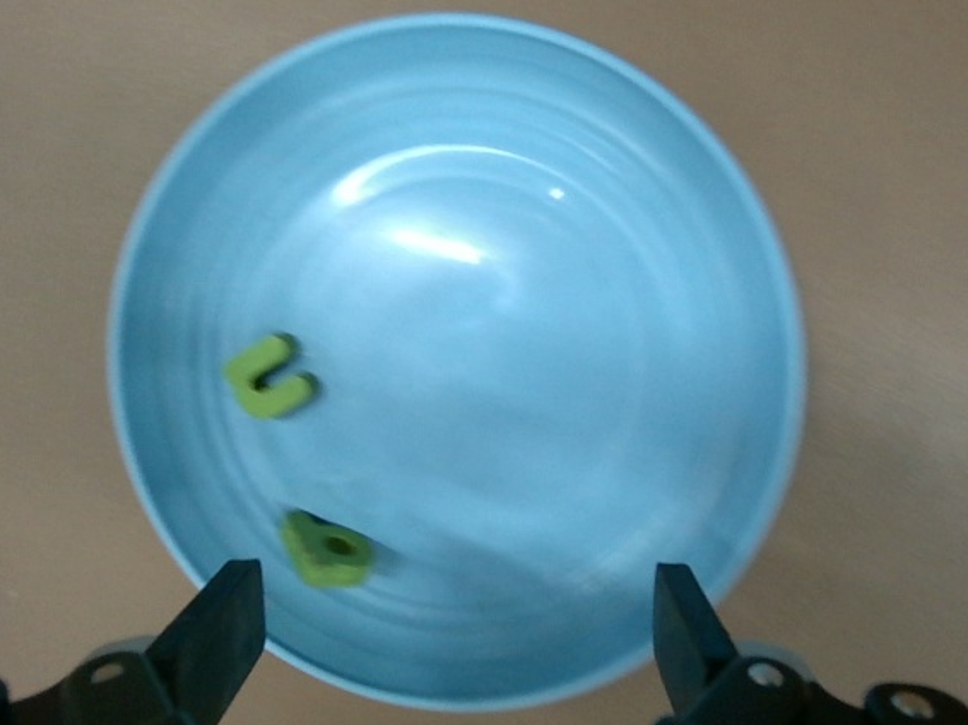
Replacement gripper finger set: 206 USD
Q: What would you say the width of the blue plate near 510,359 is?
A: Approx. 19.9 cm.
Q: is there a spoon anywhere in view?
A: No, no spoon.
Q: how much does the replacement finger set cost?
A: The replacement gripper finger set costs 206 USD.
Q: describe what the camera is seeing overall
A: A round, shiny light blue dish sits on a plain tan surface, with two small green letter-like pieces on its left side. One piece is U-shaped and the other has a hole in it. Black gripper fingers show at the bottom left and bottom right.
